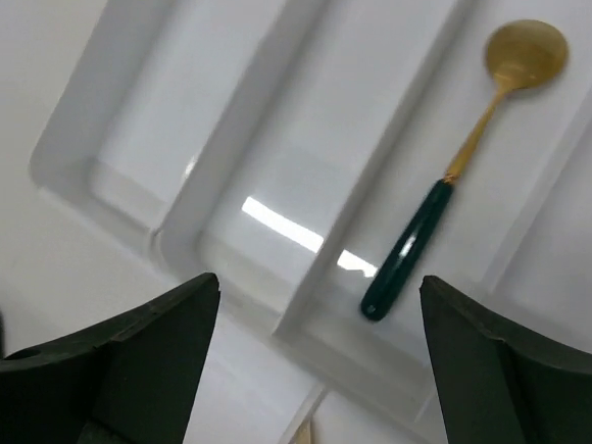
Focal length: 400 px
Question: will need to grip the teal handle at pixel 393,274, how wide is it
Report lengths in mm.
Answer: 13 millimetres

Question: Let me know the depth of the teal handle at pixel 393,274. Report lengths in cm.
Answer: 20.6 centimetres

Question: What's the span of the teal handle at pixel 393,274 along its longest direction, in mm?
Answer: 80 millimetres

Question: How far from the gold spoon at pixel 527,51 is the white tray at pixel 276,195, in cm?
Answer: 15.4 centimetres

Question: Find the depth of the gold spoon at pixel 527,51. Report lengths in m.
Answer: 0.202 metres

